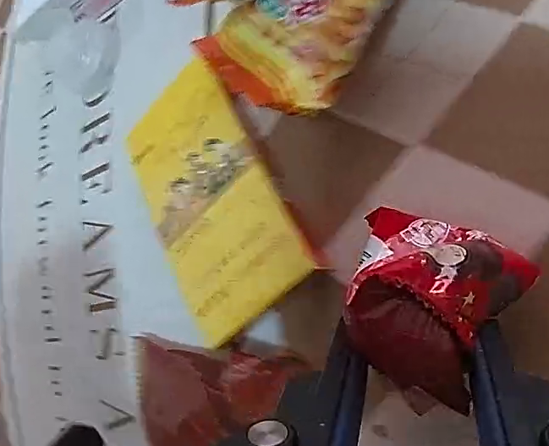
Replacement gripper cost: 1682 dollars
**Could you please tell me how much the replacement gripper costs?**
The replacement gripper costs 1682 dollars.

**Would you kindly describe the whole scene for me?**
A dark gripper at the bottom right is holding a shiny red packet. Nearby are a flat yellow item with a picture on it, a yellow and orange packet, a reddish-brown wrapper and a clear plastic item. They are spread over a checkered surface and a white area with large printed lettering.

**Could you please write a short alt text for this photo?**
A gripper holds a crumpled red wrapper above a checkered surface with other packets on it.

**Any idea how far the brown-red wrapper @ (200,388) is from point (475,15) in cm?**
15.6 cm

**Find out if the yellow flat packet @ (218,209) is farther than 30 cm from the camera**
nope

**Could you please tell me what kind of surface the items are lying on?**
A brown and beige checkered surface, with a white printed area

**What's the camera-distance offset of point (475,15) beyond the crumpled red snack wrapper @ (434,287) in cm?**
4.0 cm

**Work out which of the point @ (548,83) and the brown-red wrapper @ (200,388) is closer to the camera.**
the point @ (548,83)

